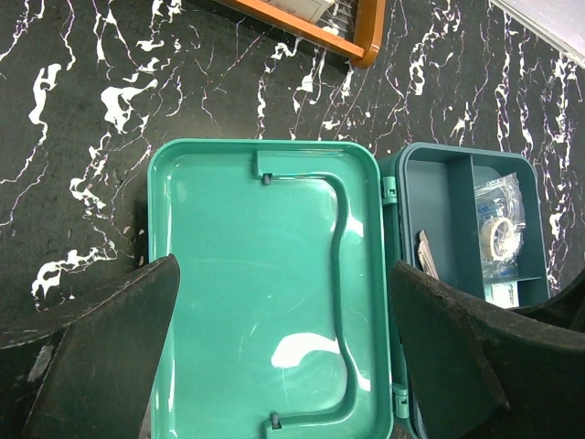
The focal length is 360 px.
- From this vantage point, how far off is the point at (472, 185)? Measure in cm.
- 29.8 cm
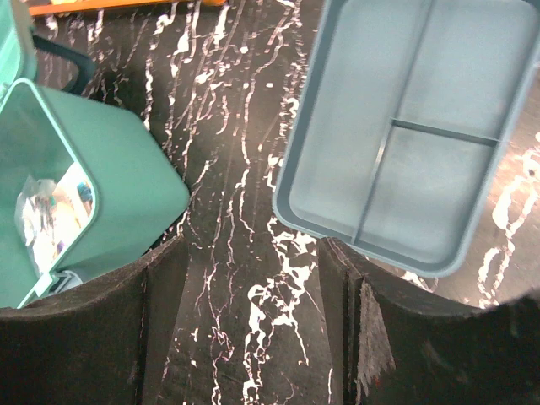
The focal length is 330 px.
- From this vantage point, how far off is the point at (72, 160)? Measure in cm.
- 40.9 cm
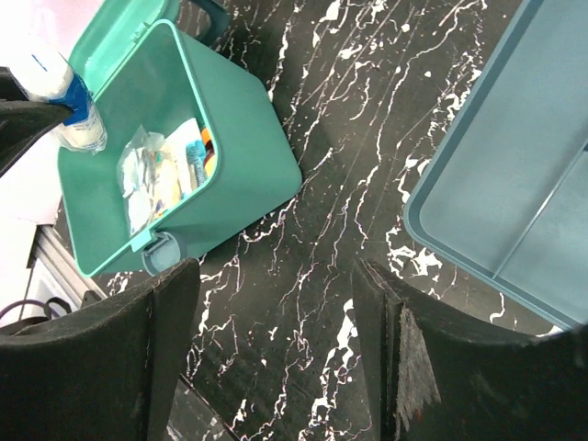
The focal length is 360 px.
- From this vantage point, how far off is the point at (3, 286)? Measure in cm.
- 68.0 cm
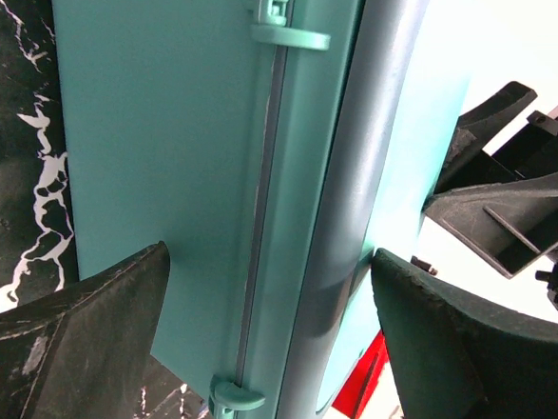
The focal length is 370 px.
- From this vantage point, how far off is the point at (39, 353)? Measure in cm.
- 6.7 cm
